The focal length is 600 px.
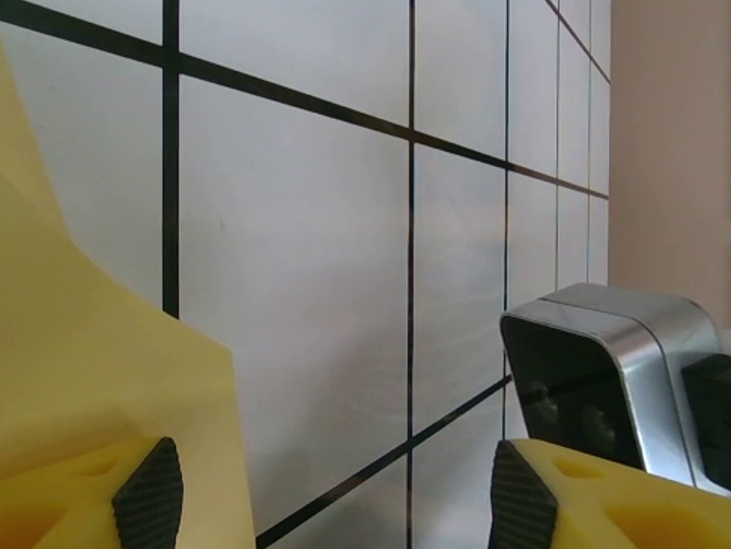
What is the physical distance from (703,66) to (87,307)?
59.2 centimetres

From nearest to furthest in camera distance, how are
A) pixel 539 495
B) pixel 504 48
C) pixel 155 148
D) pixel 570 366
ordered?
pixel 539 495
pixel 155 148
pixel 570 366
pixel 504 48

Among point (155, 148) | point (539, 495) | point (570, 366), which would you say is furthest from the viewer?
point (570, 366)

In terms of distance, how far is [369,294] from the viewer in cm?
17.1

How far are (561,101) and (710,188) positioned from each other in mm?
254

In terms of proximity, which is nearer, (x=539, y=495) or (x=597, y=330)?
(x=539, y=495)

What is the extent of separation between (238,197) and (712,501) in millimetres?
93

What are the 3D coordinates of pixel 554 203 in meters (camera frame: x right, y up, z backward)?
(0.111, 0.042, -0.358)

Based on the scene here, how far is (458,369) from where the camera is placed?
9.16 inches

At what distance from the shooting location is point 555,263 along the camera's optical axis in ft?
1.198

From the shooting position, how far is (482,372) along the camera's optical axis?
257 mm

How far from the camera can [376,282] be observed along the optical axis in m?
0.175

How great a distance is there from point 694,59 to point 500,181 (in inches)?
15.19

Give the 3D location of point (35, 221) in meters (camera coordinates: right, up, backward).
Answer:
(-0.049, 0.008, -0.084)

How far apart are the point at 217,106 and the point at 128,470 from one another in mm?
71

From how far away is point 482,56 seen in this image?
0.806ft

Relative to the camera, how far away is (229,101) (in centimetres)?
11.9

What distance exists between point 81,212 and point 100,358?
0.024 meters

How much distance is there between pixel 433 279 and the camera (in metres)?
0.210

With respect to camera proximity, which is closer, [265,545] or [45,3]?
[45,3]

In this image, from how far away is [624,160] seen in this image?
564mm

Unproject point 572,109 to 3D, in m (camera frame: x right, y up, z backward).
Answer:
(0.136, 0.109, -0.396)

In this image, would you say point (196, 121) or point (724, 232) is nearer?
point (196, 121)
